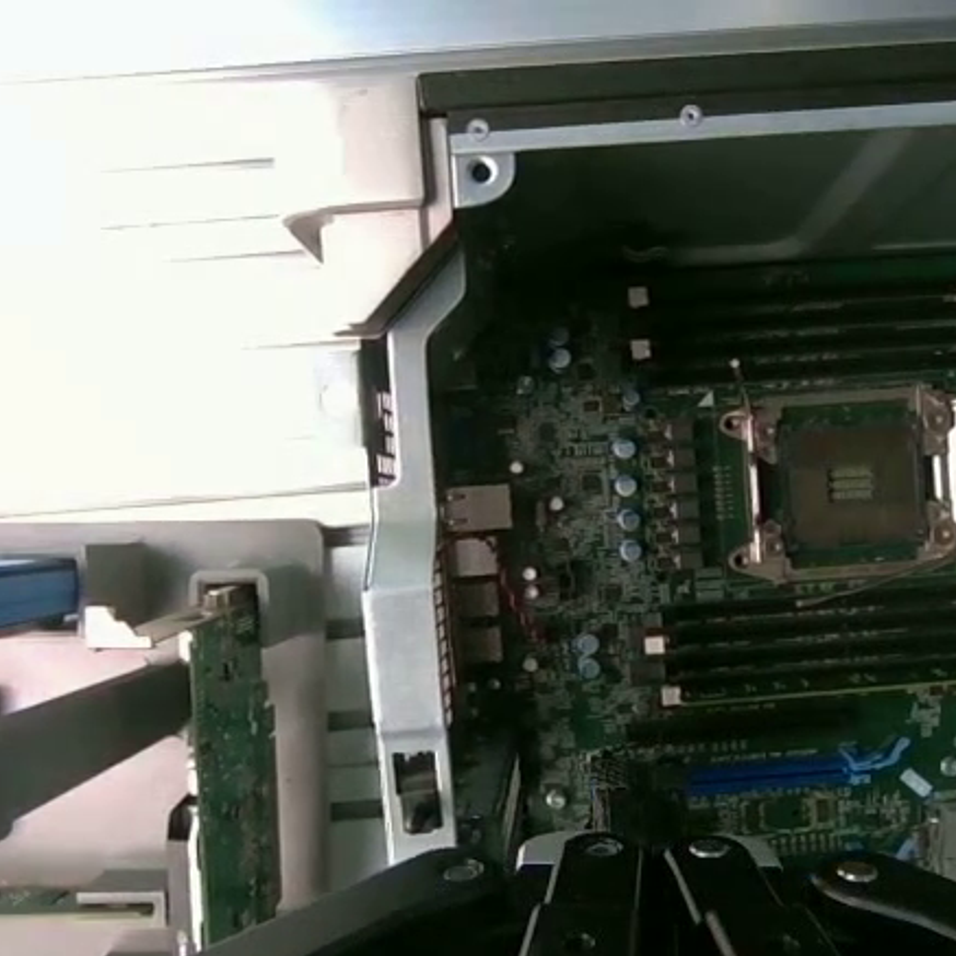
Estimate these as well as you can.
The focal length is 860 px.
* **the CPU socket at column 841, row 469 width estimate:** 0.081m.
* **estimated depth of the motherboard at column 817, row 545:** 0.351m.
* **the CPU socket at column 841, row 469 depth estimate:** 0.350m.
